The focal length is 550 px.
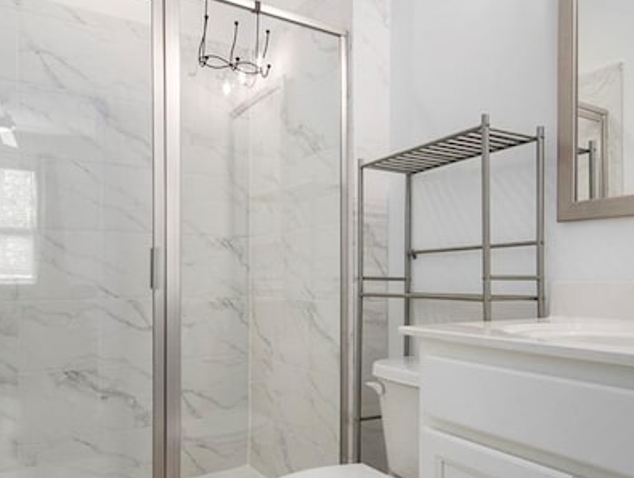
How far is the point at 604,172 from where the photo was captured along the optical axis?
1.39 meters

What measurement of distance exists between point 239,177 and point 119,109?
61 cm

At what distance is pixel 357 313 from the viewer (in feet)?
6.41

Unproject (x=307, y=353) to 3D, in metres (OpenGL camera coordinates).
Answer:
(-0.04, -0.47, -2.22)

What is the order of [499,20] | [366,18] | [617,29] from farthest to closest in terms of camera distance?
[366,18], [499,20], [617,29]

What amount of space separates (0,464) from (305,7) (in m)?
2.13

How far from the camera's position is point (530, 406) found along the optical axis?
2.93ft

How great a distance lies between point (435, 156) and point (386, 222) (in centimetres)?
36

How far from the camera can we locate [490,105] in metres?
1.73

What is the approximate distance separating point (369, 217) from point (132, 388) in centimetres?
108

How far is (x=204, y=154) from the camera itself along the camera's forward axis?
8.09 feet

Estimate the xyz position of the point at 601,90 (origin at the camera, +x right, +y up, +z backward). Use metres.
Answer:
(0.71, 0.37, -1.41)

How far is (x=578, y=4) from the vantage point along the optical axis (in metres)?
1.48

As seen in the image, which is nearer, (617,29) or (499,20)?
(617,29)

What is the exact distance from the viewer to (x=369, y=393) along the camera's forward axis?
202cm

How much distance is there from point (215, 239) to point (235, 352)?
20.5 inches

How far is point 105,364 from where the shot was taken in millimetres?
2122

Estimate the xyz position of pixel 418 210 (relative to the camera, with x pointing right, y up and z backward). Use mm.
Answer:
(364, 97, -2007)

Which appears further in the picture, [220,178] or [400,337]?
[220,178]

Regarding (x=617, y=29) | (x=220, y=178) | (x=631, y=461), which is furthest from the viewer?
(x=220, y=178)

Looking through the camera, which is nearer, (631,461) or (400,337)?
(631,461)

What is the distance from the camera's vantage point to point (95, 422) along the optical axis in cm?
211

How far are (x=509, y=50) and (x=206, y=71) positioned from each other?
130cm
